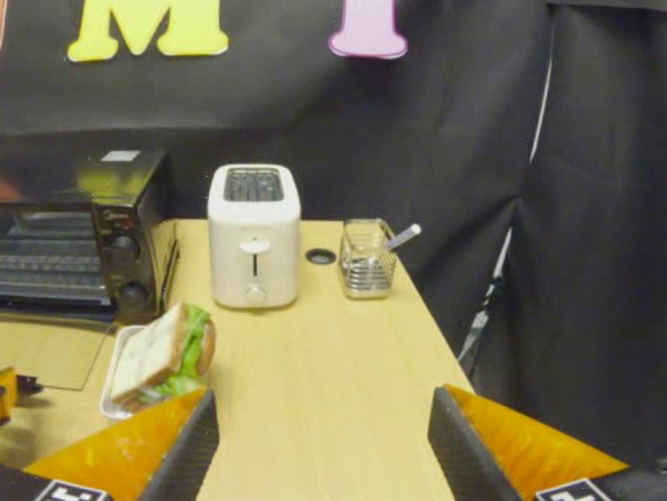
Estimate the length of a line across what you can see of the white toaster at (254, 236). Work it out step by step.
Actual size ≈ 11.7 cm
Endpoints: (209, 236), (298, 236)
Size in pixels = 298 − 209 = 89 px
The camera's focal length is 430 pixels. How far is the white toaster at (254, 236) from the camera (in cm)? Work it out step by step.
Depth = focal length × actual size ÷ size in pixels = 430 × 11.7 ÷ 89 = 56.5 cm
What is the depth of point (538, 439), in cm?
9.7
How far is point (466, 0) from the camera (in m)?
0.786
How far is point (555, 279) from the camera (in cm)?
86.0
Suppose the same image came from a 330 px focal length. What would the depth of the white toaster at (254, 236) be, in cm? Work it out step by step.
Depth = focal length × actual size ÷ size in pixels = 330 × 11.7 ÷ 89 = 43.4 cm
